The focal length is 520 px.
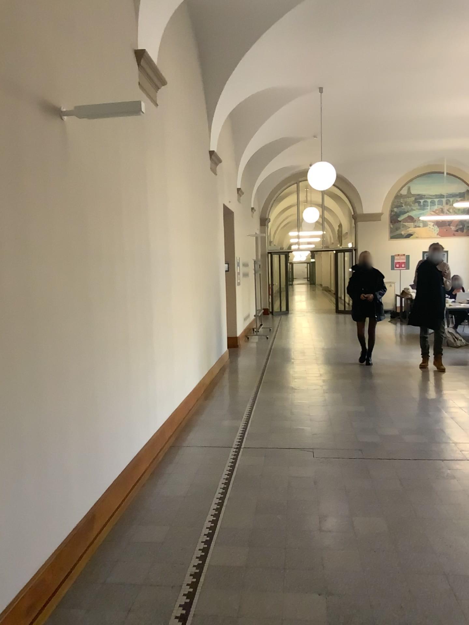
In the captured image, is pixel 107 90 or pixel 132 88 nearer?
pixel 107 90

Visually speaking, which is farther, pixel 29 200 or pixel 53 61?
pixel 53 61

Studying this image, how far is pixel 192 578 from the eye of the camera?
2602 mm

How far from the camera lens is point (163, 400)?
15.7ft

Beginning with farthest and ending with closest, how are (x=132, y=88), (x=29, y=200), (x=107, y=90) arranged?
(x=132, y=88) → (x=107, y=90) → (x=29, y=200)

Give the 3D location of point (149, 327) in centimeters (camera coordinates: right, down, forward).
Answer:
(-69, 18, 425)

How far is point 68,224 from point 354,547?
2328 millimetres

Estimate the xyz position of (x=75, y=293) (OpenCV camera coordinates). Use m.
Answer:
(-0.85, -0.07, 2.82)

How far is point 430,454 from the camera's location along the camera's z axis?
4.17 metres

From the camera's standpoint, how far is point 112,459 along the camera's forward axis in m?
3.36

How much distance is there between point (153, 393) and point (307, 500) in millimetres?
1615

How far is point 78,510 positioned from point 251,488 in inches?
51.5

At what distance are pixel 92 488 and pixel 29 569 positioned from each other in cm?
72

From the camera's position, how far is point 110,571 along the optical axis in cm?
268

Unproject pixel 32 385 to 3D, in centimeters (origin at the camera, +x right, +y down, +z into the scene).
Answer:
(-91, 36, 233)

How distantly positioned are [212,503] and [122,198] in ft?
7.05

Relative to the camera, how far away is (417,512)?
322 centimetres

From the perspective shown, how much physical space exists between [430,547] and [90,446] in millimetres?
1962

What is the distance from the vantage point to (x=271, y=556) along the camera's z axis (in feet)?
9.11

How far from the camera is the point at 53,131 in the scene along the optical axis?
2602 mm

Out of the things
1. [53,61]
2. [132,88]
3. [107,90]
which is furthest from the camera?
[132,88]

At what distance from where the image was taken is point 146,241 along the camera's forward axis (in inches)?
165

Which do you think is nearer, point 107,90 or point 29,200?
point 29,200
